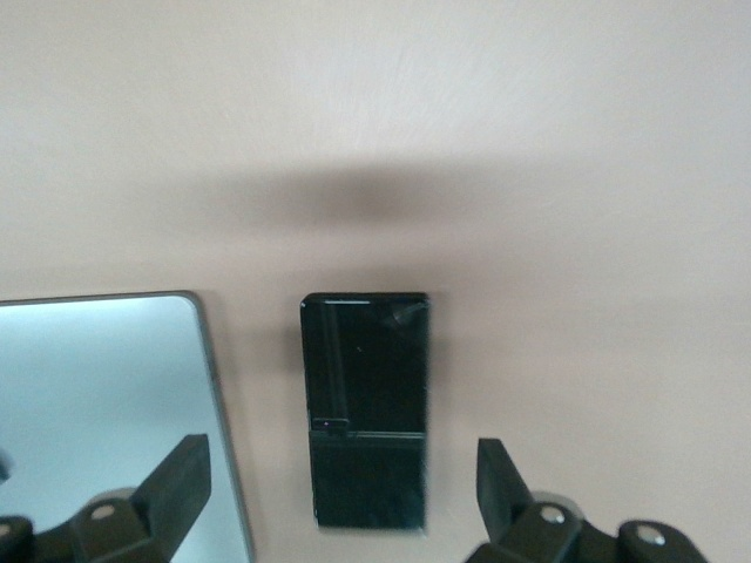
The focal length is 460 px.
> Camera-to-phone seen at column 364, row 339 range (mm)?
Estimated at 257 millimeters.
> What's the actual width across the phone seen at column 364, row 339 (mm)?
Roughly 71 millimeters.
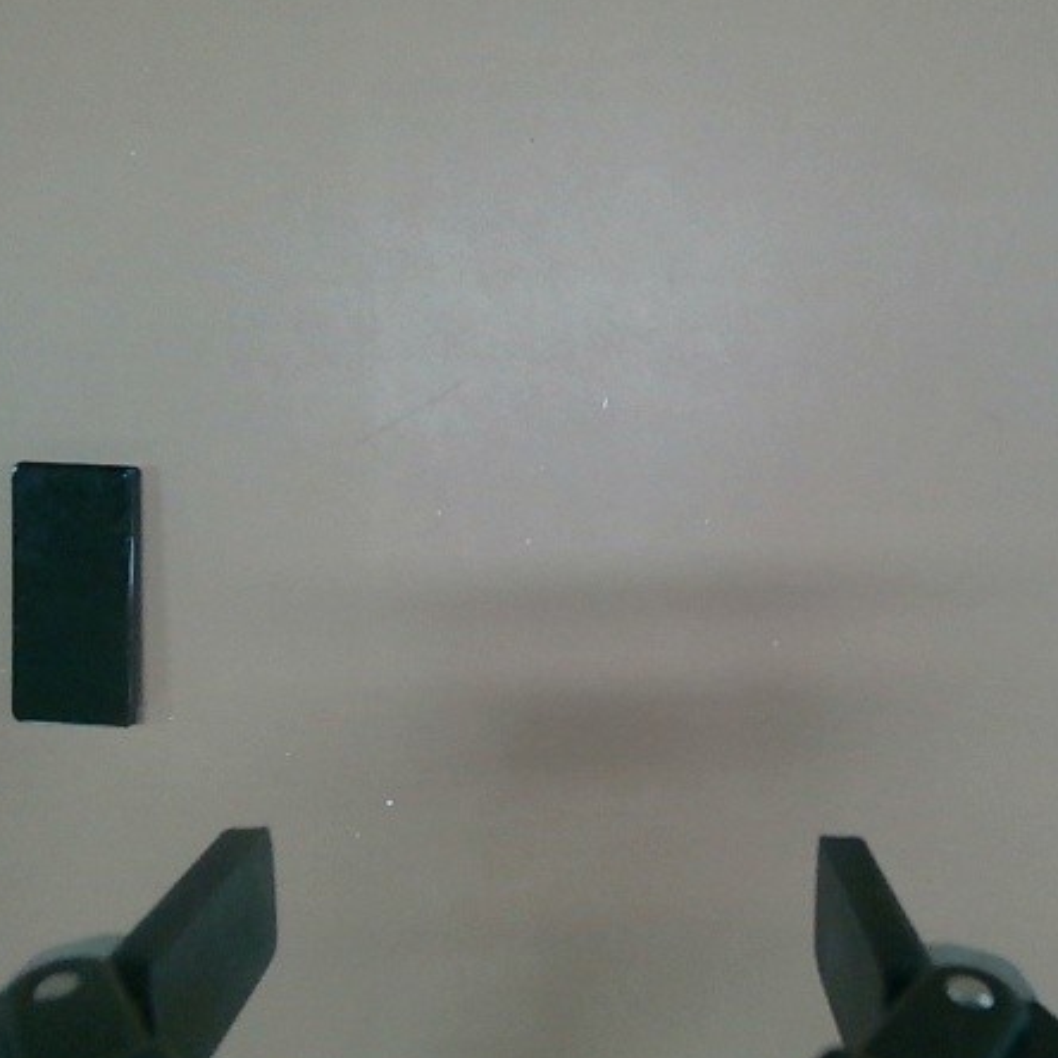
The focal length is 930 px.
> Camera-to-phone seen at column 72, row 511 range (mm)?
Estimated at 539 millimeters.
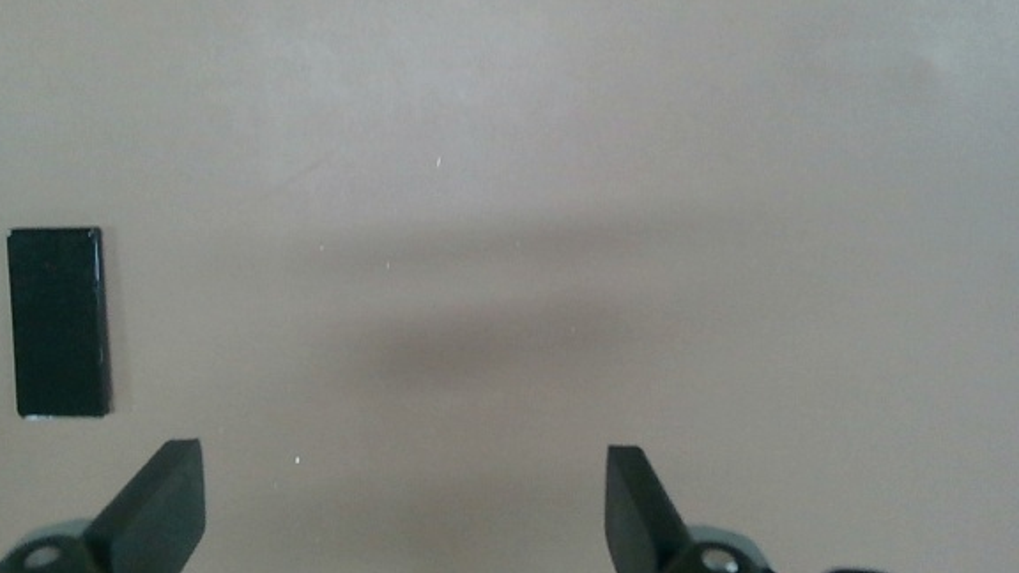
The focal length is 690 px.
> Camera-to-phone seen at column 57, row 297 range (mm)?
Estimated at 548 millimeters.
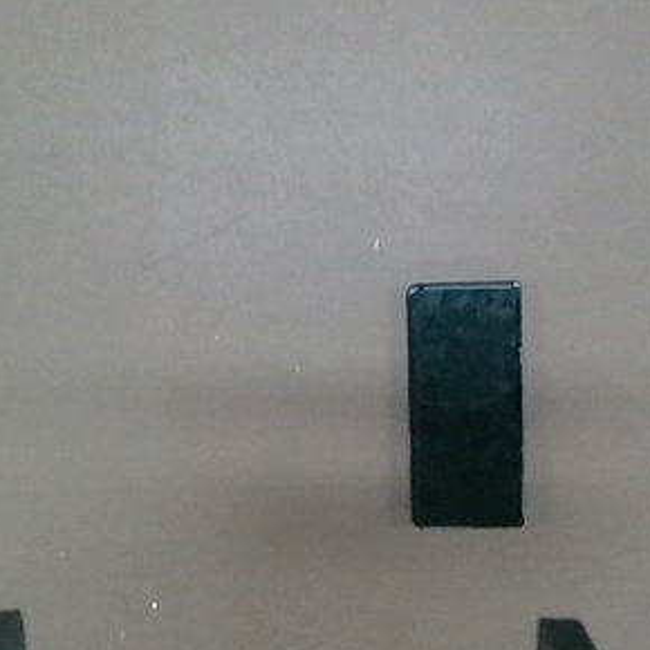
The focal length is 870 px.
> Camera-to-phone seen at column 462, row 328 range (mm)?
Estimated at 544 millimeters.
